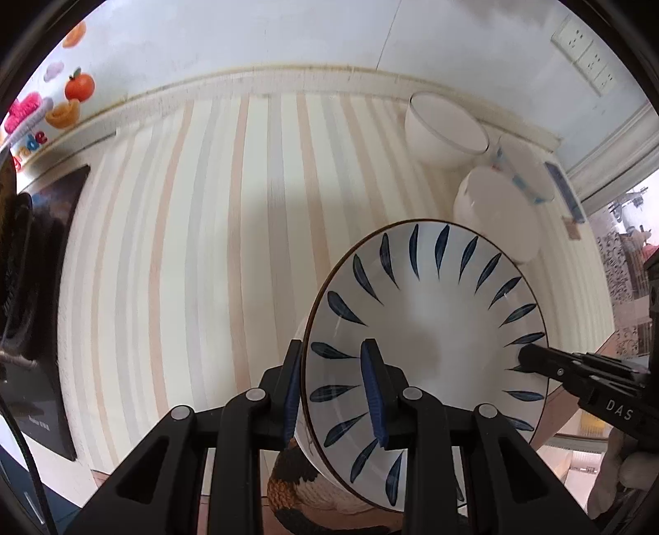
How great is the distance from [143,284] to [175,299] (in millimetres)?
40

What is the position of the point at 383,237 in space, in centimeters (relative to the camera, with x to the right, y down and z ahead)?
(3.0, -2.4, 13.9)

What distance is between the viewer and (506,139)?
0.792ft

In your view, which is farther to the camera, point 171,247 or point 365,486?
point 171,247

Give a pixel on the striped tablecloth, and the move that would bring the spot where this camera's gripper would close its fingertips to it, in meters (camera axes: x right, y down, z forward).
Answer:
(206,226), offset (-0.113, -0.083, 0.077)

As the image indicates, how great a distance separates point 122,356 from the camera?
162mm

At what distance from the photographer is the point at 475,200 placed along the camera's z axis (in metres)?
0.199

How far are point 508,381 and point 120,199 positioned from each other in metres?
0.408

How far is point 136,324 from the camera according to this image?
173 millimetres

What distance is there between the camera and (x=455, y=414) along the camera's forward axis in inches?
2.58

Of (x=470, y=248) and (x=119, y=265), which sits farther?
(x=119, y=265)

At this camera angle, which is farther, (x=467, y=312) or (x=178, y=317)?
(x=178, y=317)

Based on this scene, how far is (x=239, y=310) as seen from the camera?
7.58 inches

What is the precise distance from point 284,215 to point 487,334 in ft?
0.644

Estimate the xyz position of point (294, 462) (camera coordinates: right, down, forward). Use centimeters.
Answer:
(-2.9, 14.8, 16.3)

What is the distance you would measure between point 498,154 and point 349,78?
0.728 feet

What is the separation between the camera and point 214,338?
0.183m

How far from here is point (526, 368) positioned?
0.444 ft
